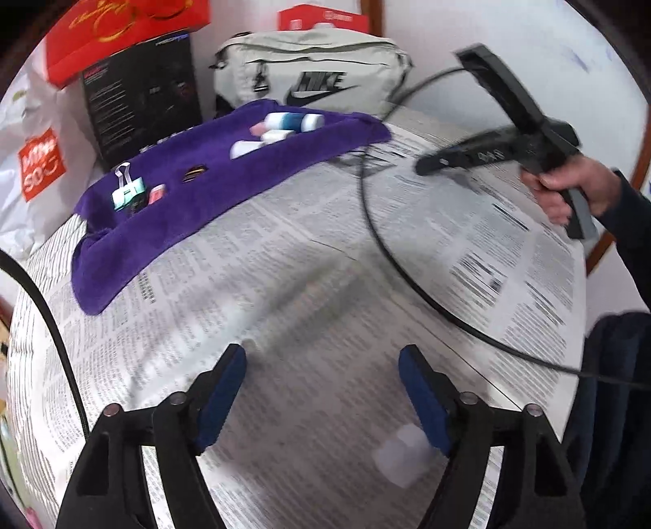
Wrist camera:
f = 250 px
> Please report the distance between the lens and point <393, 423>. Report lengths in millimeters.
95 millimeters
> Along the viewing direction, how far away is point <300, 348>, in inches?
4.7 inches
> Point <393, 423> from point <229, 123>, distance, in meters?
0.432 meters
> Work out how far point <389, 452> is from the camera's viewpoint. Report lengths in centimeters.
8.7 centimeters
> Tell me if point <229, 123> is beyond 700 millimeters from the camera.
No
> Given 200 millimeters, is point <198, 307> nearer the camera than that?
Yes
